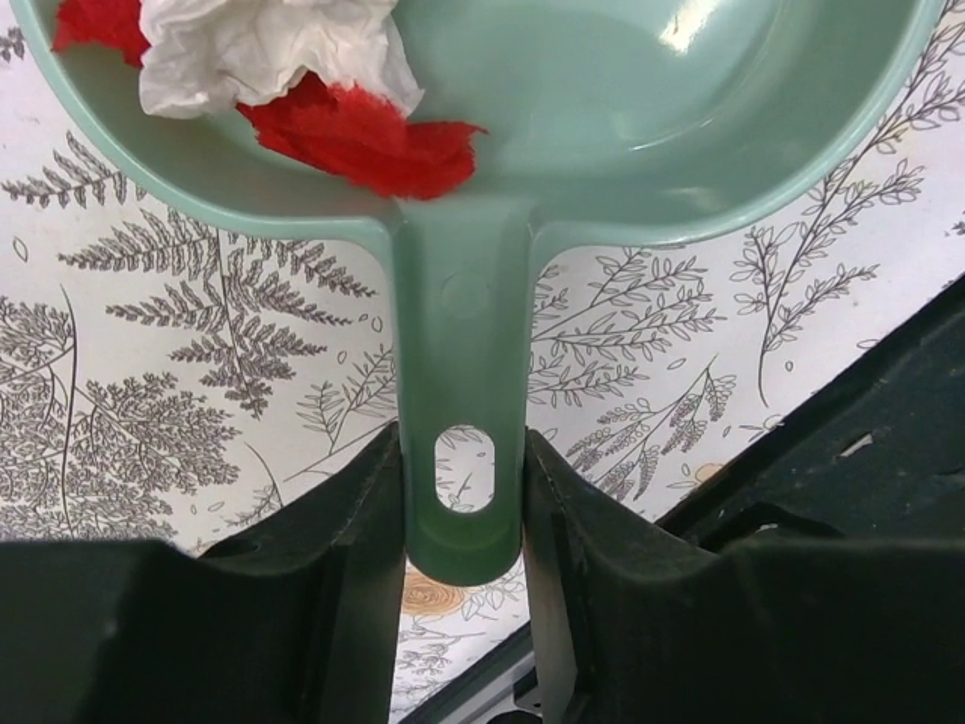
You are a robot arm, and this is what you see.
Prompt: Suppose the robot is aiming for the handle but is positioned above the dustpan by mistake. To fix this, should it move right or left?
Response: Left.

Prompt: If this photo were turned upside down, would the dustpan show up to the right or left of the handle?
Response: Left.

